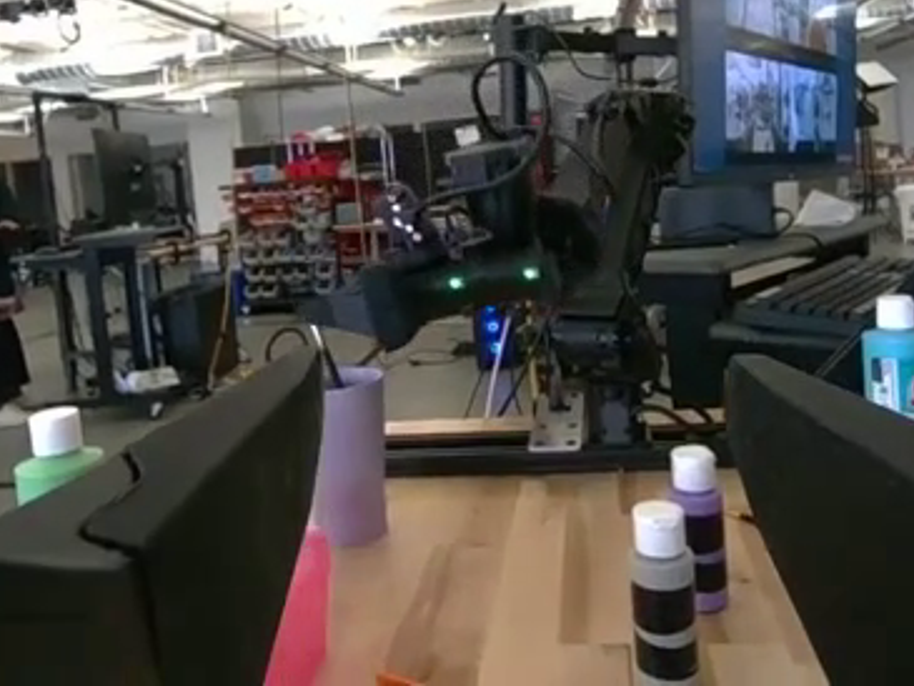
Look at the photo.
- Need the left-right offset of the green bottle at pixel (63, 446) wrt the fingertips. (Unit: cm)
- 23.9cm left
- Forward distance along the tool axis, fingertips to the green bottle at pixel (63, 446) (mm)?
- around 305mm
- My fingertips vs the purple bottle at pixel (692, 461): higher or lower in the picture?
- higher
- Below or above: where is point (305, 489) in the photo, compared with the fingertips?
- below
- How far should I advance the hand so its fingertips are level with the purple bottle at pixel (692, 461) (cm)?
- around 31.2cm
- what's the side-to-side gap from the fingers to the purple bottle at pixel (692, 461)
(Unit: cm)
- 13.1cm right
